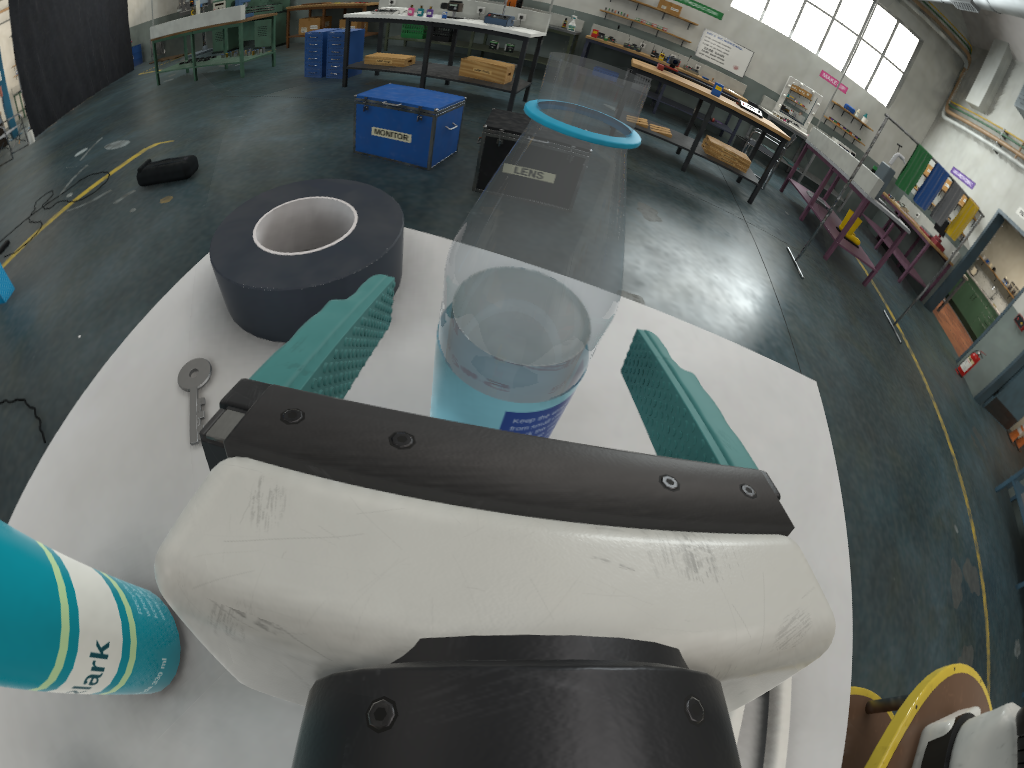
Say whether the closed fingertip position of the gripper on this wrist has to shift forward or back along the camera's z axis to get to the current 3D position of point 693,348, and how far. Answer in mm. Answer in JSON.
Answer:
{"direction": "forward", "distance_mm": 155}

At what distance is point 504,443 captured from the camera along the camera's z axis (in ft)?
0.244

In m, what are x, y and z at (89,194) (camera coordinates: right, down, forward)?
(-3.347, -1.501, 1.766)

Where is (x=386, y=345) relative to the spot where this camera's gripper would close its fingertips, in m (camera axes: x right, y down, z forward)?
(-0.086, 0.000, 0.088)

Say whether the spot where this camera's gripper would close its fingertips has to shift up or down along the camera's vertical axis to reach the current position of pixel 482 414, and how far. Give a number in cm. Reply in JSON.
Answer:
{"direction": "down", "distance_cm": 3.8}

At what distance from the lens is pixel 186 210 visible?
1.782 m

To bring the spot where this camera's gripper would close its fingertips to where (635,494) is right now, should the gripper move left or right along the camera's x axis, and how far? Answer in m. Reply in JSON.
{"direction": "right", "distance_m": 0.021}

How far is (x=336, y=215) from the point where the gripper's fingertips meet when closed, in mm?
211

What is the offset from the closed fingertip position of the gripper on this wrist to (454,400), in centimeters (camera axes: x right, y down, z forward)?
(-2.3, 3.3, -2.3)

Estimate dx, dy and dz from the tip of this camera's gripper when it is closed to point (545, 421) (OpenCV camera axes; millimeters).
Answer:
(13, 42, -18)

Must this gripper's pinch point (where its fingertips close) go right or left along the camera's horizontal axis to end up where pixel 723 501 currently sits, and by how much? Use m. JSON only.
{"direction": "right", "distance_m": 0.041}

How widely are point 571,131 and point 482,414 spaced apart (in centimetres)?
10.5

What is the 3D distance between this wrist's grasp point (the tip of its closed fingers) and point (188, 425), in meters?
0.211

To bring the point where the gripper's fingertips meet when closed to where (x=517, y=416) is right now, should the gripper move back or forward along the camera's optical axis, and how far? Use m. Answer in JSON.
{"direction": "back", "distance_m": 0.029}

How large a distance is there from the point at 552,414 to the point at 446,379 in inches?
1.74

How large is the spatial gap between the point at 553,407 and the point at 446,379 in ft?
0.140

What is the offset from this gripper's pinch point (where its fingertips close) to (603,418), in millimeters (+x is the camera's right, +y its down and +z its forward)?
(61, 50, 89)

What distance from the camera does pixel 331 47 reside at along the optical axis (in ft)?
11.067

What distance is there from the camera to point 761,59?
434.0cm

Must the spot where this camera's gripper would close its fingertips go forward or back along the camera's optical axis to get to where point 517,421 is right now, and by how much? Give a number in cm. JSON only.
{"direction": "back", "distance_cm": 2.6}
